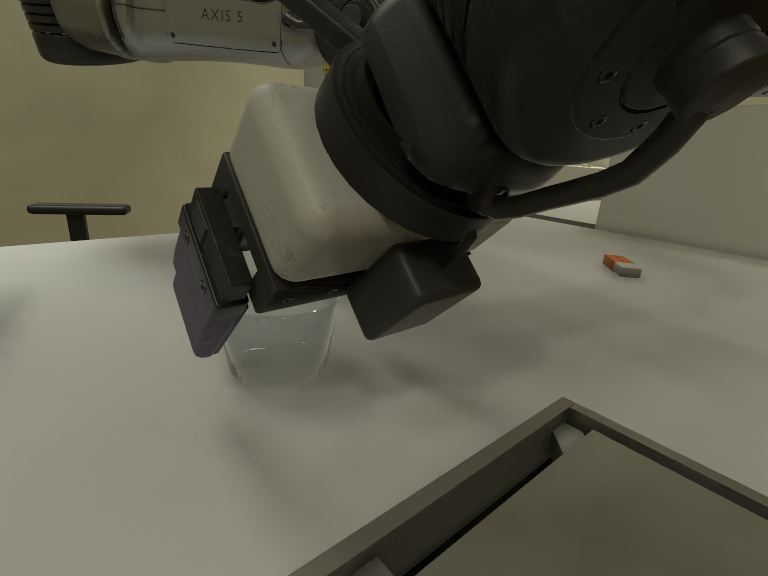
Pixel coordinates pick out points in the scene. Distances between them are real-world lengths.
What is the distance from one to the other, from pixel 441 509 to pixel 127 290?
0.309 meters

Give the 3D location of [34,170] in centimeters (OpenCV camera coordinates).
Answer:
(-149.9, -50.4, 181.6)

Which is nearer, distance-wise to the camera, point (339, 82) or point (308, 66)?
point (339, 82)

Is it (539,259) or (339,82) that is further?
(539,259)

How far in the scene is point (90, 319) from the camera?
0.291 metres

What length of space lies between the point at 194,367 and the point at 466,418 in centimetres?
15.2

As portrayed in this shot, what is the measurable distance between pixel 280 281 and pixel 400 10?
0.083 meters

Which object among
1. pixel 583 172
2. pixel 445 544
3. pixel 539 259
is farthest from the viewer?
pixel 583 172

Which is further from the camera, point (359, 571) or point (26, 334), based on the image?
point (26, 334)

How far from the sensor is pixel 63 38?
405mm

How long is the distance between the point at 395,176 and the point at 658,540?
15.2 cm

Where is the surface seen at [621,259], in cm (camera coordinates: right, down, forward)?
(28.4, -3.4, 50.7)

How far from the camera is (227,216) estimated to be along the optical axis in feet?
0.465

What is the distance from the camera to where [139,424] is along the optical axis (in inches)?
7.49

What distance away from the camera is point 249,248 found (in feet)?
0.449

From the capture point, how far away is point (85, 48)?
1.355 feet

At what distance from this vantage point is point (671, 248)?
65.1 cm

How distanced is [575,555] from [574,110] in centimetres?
13.7

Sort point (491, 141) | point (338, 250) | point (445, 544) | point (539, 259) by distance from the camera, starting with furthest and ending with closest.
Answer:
point (539, 259)
point (445, 544)
point (338, 250)
point (491, 141)

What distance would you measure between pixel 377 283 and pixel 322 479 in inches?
3.29

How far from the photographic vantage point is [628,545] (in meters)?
0.143

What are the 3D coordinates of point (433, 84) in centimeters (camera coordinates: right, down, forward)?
(1.2, -5.0, 10.4)

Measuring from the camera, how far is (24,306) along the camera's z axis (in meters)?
0.306
